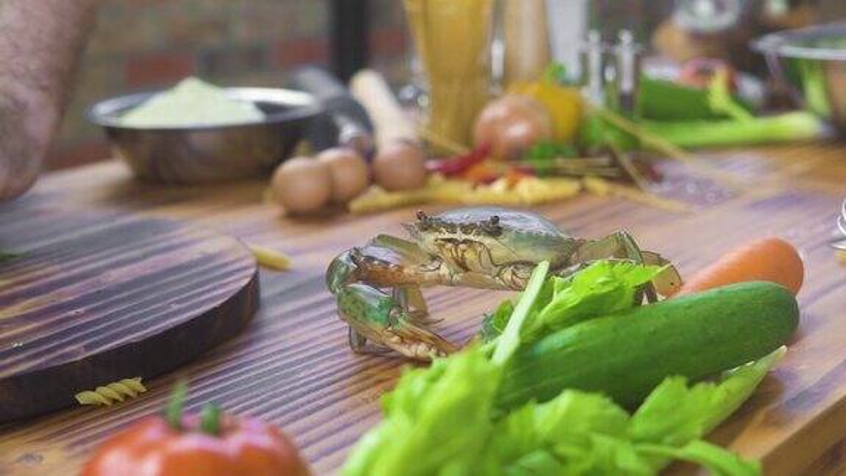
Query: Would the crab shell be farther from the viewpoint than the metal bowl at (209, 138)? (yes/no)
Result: no
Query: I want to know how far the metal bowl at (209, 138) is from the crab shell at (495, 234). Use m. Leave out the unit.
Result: 0.518
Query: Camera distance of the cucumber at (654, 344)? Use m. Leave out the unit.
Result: 1.039
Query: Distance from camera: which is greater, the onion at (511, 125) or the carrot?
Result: onion
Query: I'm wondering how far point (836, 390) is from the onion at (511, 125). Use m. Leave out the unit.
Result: 0.545
